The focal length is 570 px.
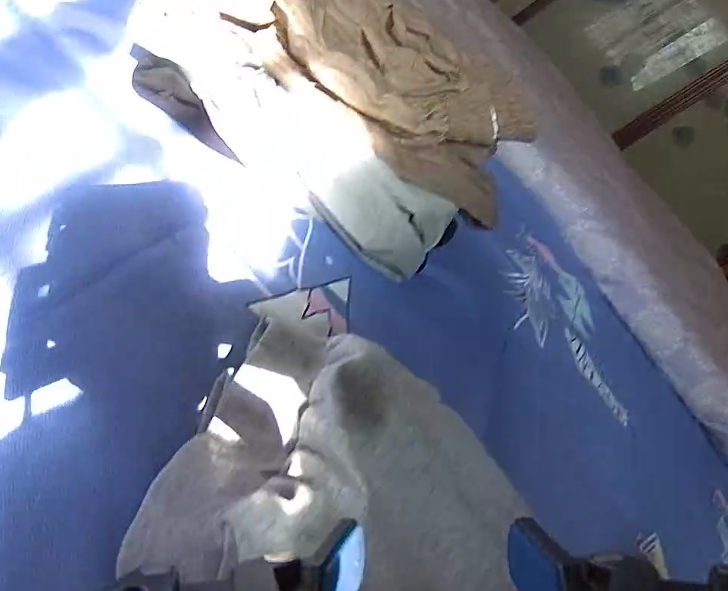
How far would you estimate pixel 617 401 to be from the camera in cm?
69.4

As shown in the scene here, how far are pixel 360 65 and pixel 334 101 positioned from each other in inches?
1.32

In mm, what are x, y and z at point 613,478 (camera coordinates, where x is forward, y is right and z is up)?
(560, 275, -197)

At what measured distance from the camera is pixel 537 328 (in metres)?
0.614

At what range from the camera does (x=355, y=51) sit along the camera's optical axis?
0.447 m

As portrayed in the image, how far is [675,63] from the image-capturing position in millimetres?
1876

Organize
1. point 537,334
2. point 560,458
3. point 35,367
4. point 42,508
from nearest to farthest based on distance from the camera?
point 42,508 → point 35,367 → point 560,458 → point 537,334

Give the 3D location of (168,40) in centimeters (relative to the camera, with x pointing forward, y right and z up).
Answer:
(35.5, -14.0, 18.3)

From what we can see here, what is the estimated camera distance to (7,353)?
211 millimetres

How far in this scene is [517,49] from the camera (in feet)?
4.261

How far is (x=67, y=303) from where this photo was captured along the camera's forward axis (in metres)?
0.247

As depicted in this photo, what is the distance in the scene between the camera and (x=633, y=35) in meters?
1.895

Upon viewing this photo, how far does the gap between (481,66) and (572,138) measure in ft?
2.384

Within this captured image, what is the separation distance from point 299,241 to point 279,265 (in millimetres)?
38

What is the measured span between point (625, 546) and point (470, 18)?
1.138m

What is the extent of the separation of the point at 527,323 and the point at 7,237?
514 millimetres

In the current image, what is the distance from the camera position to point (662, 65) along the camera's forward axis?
1898 millimetres

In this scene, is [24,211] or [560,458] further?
[560,458]

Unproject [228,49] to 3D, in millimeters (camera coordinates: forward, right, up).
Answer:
(364, -97, 174)

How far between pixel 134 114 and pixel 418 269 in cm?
25.8

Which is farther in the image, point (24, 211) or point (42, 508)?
point (24, 211)

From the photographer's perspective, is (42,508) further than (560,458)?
No

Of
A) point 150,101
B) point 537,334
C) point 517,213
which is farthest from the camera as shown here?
point 517,213
